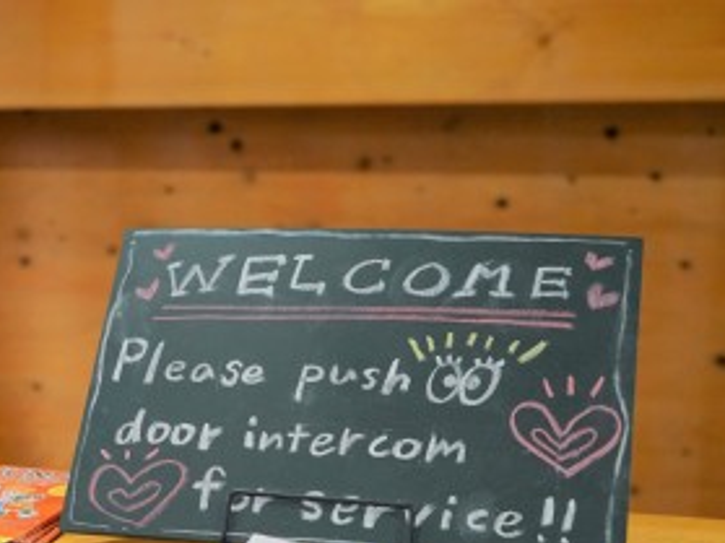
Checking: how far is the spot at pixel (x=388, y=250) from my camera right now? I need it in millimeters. About 1245 mm
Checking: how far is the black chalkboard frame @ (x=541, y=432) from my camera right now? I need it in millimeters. About 1175 mm
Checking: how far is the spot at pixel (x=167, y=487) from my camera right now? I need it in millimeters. About 1238 mm
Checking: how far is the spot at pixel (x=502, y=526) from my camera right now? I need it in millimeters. About 1161 mm
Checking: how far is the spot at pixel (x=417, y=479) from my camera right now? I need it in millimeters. About 1190 mm
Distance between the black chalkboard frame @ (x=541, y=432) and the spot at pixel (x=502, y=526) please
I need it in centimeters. About 6.1 cm
